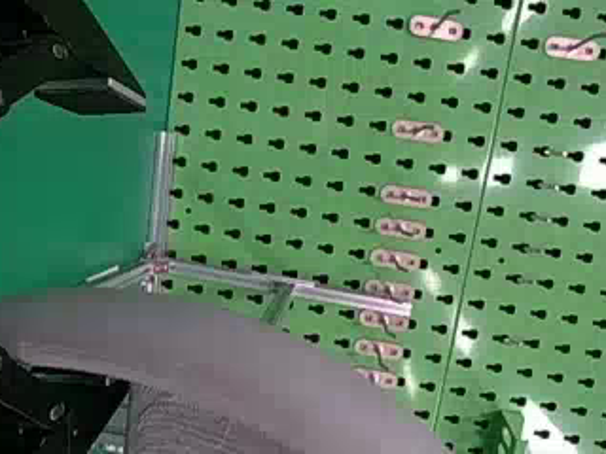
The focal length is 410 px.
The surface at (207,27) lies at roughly 0.62 metres from the camera.
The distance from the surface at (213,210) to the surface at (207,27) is 0.28 metres.
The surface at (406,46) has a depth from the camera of 0.60 metres.
